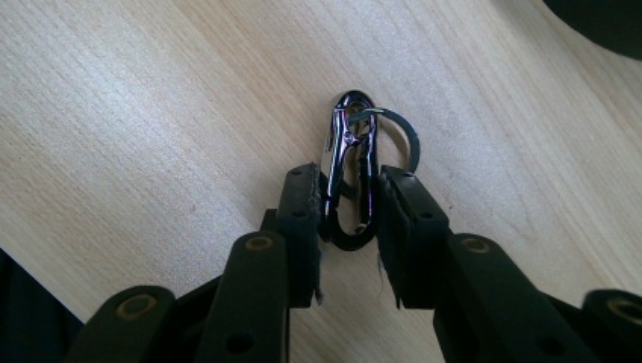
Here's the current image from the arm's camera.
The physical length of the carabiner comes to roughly 5 cm.
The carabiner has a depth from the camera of 9 cm.
